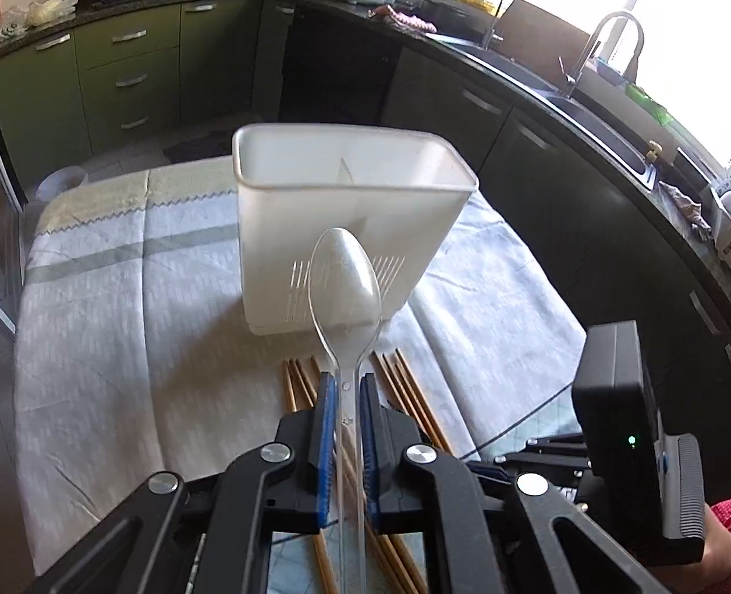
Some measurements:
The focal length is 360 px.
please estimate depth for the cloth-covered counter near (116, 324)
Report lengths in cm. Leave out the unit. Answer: 26
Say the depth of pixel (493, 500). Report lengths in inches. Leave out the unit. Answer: 3
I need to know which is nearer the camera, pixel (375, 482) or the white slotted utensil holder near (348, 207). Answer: pixel (375, 482)
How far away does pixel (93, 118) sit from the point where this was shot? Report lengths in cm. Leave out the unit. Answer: 109
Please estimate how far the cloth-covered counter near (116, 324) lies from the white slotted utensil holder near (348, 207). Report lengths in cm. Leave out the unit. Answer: 23
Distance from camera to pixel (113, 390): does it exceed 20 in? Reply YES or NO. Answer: NO
